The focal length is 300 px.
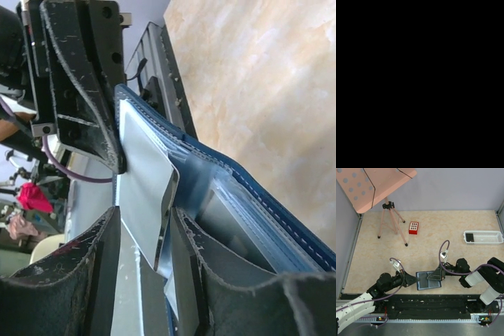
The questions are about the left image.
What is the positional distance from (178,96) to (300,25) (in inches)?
8.01

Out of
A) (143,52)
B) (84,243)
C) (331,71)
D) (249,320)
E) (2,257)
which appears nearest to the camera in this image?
(249,320)

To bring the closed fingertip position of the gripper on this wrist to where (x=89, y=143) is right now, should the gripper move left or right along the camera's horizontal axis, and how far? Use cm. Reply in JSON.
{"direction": "left", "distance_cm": 4.4}

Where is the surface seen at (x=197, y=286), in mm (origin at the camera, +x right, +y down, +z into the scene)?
(7, 27, 69)

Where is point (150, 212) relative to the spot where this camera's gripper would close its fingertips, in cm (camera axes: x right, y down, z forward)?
(0.2, 0.3, 1.5)

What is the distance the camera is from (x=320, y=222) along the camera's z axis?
0.617 ft

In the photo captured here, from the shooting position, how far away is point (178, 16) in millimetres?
514

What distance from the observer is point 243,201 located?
0.368 feet

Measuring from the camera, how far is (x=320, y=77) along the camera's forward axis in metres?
0.219

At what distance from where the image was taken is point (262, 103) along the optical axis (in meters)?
0.267

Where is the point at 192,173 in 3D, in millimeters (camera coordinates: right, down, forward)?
(10, 3, 128)

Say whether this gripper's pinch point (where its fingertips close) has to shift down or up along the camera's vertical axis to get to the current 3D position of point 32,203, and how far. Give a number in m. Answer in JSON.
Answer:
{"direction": "down", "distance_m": 0.304}

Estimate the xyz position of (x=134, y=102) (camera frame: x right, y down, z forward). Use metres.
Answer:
(-0.018, -0.035, 0.161)

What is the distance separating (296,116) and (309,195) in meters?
0.062

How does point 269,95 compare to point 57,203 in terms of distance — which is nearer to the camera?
point 269,95

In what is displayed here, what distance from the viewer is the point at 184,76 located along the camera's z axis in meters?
0.431

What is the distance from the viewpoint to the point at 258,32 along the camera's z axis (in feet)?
0.979

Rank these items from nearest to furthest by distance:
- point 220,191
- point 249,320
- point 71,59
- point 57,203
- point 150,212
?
point 249,320 < point 220,191 < point 150,212 < point 71,59 < point 57,203

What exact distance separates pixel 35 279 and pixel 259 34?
0.992 ft

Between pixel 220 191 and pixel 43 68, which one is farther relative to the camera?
pixel 43 68

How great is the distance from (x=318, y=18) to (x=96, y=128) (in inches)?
7.37

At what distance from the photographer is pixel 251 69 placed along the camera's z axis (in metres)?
0.293

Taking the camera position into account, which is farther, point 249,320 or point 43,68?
point 43,68

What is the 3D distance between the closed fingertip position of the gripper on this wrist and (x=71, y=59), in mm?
112

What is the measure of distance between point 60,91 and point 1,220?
11.030ft

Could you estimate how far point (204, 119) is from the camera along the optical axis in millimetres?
347
